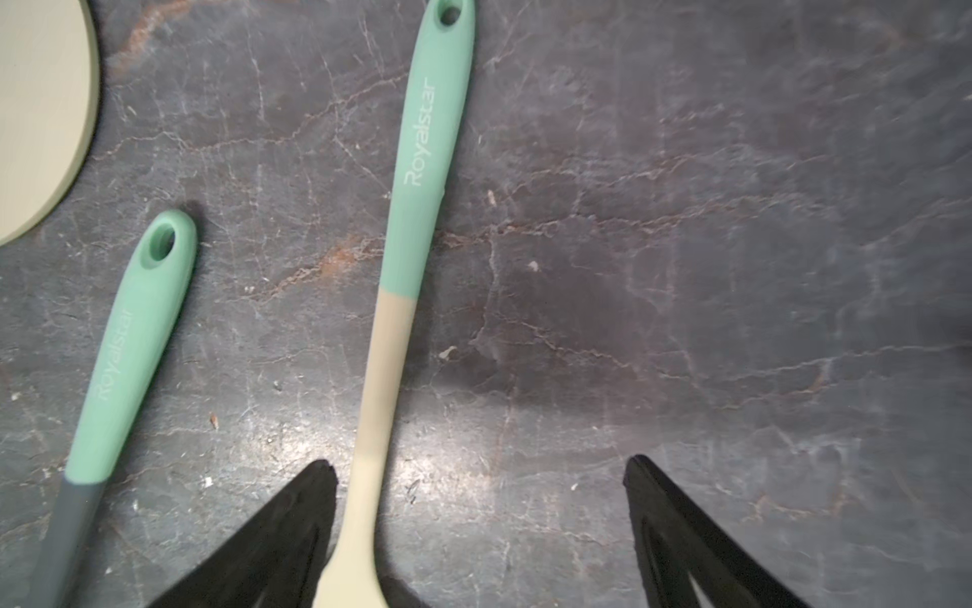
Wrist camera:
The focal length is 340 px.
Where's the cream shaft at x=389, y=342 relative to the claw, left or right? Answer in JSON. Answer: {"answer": "left"}
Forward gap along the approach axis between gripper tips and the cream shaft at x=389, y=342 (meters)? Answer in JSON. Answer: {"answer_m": 0.040}
